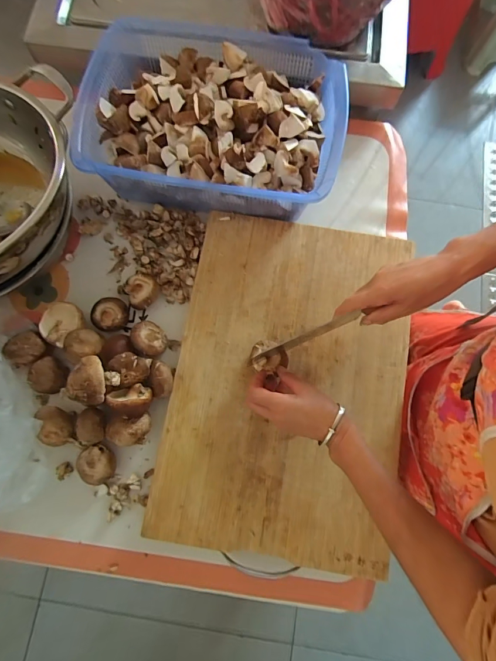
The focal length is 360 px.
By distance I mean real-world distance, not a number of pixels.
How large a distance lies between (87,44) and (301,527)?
814 millimetres

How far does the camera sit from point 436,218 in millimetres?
1377

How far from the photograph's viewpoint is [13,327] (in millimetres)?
538

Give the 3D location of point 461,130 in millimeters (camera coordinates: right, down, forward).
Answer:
(908, -853, 1527)

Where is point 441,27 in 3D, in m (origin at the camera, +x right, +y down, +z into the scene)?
(0.731, -1.143, 1.353)

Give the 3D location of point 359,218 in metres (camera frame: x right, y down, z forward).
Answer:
(0.188, -0.188, 0.603)

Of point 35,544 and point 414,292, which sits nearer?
point 414,292

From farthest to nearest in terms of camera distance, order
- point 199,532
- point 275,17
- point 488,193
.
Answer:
point 488,193
point 275,17
point 199,532

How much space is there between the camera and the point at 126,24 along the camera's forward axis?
54.8 cm

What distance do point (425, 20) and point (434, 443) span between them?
1627mm

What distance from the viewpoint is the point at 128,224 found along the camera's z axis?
1.897 feet

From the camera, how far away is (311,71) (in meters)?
0.58

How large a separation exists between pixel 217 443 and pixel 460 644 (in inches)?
12.42

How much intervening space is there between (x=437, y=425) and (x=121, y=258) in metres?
0.50

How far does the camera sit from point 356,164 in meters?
0.63

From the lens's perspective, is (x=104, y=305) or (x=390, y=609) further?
(x=390, y=609)

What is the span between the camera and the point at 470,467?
1.180 ft

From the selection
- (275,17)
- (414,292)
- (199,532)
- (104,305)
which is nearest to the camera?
(414,292)

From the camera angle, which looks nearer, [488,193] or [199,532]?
[199,532]

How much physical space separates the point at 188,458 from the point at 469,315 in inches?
20.14

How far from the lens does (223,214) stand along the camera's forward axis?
1.864 ft

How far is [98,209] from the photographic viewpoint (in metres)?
0.59

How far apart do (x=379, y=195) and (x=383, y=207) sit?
0.02 m
